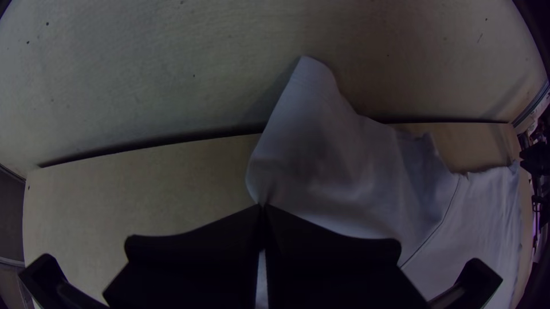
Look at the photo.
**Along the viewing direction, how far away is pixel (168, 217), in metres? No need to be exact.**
0.13

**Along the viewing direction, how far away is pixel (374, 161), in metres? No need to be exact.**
0.15

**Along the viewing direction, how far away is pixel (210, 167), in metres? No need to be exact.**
0.15

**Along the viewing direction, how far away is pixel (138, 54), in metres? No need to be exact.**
0.09

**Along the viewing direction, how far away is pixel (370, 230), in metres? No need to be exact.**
0.13

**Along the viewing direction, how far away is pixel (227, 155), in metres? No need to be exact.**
0.15

